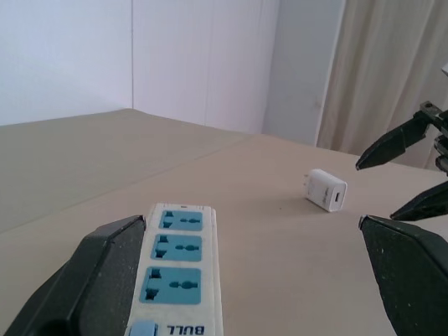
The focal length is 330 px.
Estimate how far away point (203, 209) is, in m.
0.281
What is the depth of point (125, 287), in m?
0.084
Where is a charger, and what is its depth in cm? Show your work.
Location: (326, 189)
Edge pixels: (306, 181), (343, 200)
Span in the image = √((343 − 306)² + (200 − 181)²) = 42 px
True span ≈ 5.0 cm
Depth = focal length × true span ÷ span in the image = 330 × 5.0 ÷ 42 = 39.3 cm
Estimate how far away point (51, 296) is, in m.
0.062
